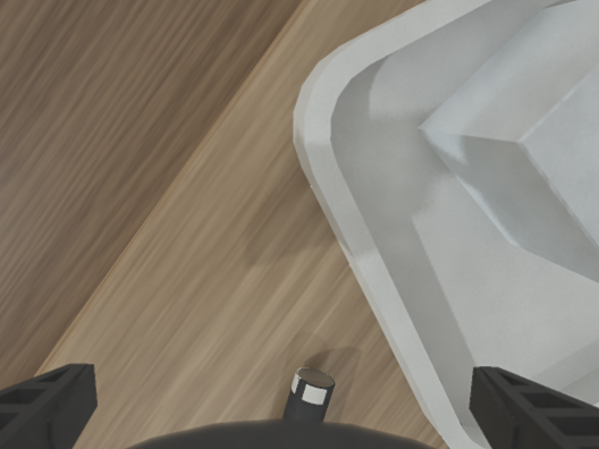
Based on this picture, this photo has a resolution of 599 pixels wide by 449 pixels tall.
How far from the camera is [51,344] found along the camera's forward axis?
2.710 feet

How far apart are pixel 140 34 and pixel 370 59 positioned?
2.243 ft

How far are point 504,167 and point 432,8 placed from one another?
52mm

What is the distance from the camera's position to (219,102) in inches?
31.28

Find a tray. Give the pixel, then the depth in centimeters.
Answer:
(460,245), 19.0 centimeters

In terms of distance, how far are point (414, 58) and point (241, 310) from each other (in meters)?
0.101

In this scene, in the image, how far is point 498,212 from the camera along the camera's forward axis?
0.175m

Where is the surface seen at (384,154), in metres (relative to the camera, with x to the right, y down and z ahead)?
(0.028, -0.023, 0.176)

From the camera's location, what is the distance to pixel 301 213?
0.584ft

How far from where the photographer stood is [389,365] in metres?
0.199

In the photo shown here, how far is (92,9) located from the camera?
730 mm

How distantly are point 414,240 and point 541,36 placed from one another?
7.5 centimetres

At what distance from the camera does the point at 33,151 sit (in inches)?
29.77

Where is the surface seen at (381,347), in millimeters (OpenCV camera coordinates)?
(30, 46, 196)

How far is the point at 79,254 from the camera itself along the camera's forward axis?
80.3cm
